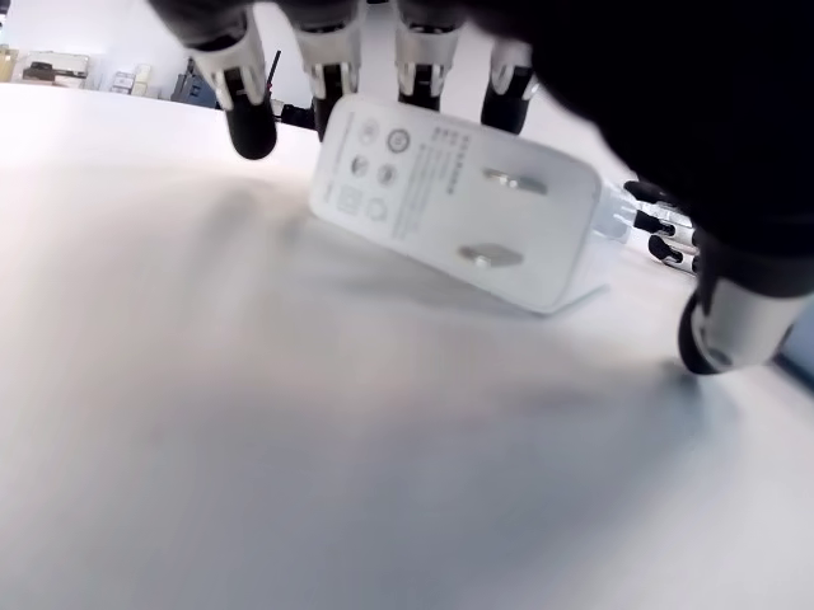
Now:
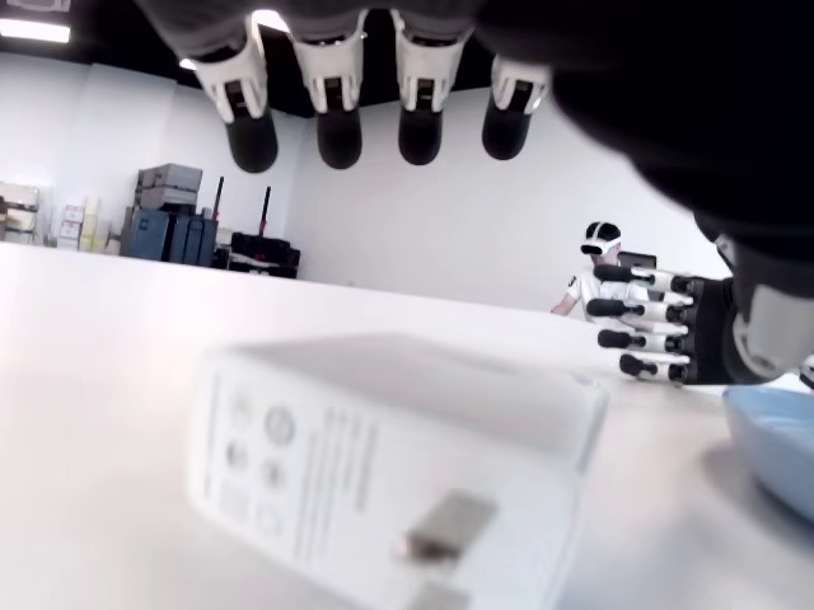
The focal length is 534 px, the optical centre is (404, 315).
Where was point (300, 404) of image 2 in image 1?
[416, 125]
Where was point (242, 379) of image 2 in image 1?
[374, 111]
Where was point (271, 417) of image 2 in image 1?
[392, 135]
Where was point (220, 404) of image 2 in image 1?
[353, 130]
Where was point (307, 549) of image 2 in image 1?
[403, 230]
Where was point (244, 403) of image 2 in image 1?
[373, 127]
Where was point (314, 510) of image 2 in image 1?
[415, 197]
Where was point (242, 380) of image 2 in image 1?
[373, 112]
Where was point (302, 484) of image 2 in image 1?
[408, 179]
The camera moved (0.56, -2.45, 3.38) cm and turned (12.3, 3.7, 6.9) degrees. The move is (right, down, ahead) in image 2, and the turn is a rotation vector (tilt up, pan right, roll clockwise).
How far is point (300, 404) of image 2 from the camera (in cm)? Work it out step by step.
Match in image 1: (416, 125)
Lens distortion: too large to triangulate
Depth by eye ≈ 6.2 cm
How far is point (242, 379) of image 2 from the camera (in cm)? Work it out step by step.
Match in image 1: (374, 111)
Lens distortion: too large to triangulate
Depth by eye ≈ 6.6 cm
